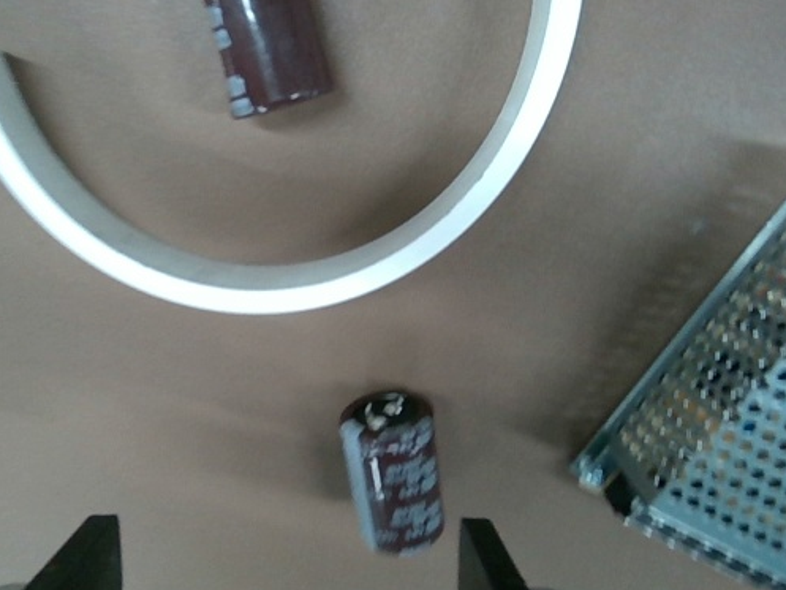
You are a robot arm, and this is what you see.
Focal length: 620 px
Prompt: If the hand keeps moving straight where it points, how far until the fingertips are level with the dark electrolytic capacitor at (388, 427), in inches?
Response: 1.1

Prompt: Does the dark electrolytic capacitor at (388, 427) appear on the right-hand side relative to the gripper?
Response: yes

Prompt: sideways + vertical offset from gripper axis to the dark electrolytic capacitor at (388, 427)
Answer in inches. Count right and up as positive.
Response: 1.1, 1.1

